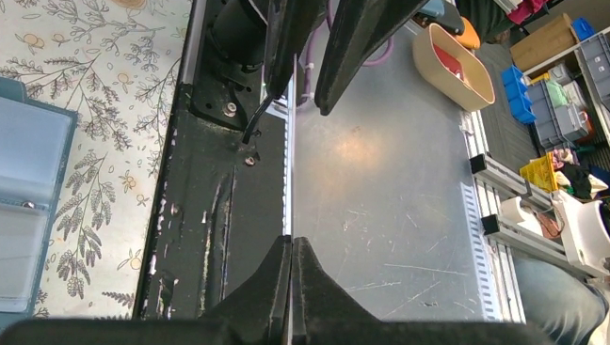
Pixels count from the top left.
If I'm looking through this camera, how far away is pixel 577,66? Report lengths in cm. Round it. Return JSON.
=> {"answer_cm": 359}
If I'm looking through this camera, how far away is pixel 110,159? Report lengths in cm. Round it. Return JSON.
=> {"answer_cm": 31}
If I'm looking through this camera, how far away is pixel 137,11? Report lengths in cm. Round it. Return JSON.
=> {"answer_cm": 38}
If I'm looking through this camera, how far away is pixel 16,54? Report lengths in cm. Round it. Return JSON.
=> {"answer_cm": 30}
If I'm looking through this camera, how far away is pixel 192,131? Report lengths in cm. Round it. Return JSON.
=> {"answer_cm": 37}
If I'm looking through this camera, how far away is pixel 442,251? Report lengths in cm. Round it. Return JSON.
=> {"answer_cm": 55}
